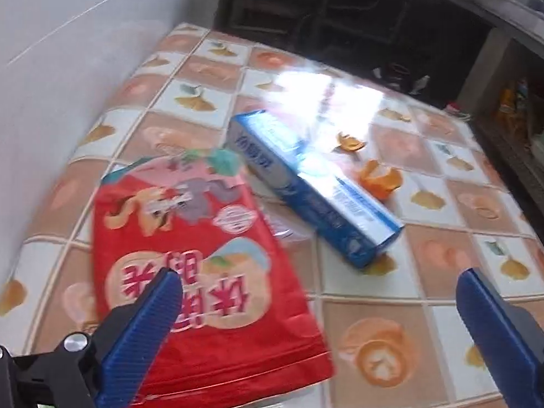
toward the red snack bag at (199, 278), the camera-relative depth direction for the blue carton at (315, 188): closer
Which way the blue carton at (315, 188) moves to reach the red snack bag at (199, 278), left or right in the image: left.
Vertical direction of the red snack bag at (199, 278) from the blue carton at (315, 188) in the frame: down
